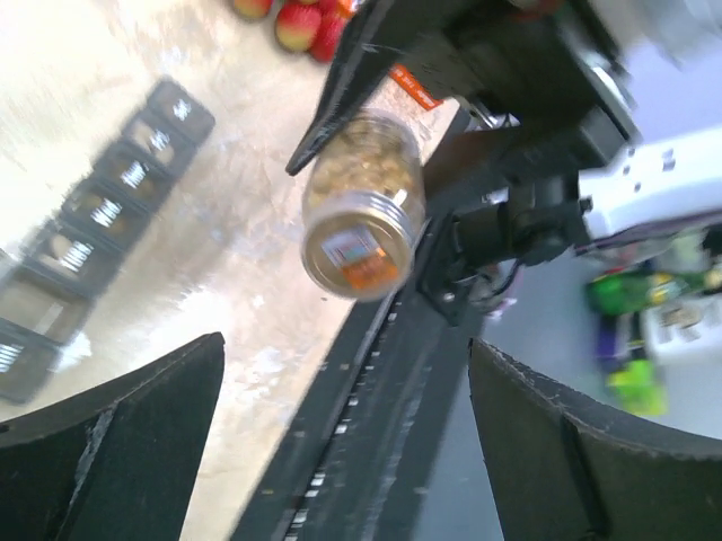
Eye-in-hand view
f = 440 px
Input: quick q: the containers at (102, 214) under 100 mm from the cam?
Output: nope
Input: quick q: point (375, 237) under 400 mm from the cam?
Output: yep
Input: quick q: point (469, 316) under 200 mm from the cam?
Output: nope
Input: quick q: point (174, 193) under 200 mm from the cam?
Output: nope
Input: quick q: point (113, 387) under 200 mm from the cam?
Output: yep
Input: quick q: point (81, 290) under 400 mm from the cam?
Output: yep
